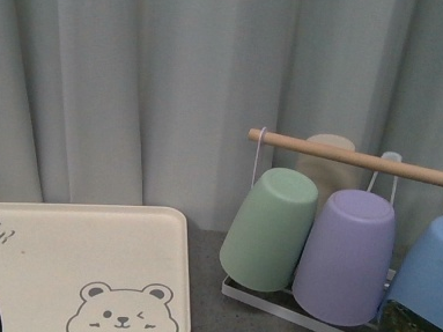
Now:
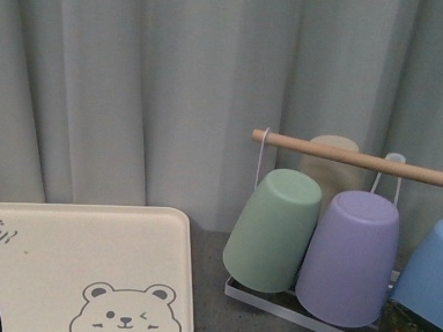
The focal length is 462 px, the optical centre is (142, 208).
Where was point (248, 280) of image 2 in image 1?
[244, 279]
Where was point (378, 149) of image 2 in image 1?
[375, 148]
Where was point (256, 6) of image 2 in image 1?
[252, 5]
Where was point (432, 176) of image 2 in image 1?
[427, 175]
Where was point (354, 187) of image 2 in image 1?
[350, 186]
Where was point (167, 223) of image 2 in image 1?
[164, 223]
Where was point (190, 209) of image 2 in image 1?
[187, 209]
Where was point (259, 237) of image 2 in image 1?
[256, 236]
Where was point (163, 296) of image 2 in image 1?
[160, 296]
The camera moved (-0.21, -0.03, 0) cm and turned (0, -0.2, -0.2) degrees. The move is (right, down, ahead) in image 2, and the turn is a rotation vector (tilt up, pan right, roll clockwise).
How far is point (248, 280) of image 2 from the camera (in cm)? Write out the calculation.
In image 1: (244, 279)
Lens distortion: small
Without the rotation = (244, 279) rotated by (0, 0.2, 0.2) degrees = (245, 279)
Shift in x = 245 - 248 = -3 px, too small to triangulate
Depth ≈ 45.2 cm
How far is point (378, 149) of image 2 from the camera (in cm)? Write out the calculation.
In image 1: (375, 148)
Lens distortion: small
Without the rotation = (375, 148) rotated by (0, 0.2, 0.2) degrees = (377, 149)
Shift in x = 377 - 378 = -1 px, too small to triangulate
Depth ≈ 59.3 cm
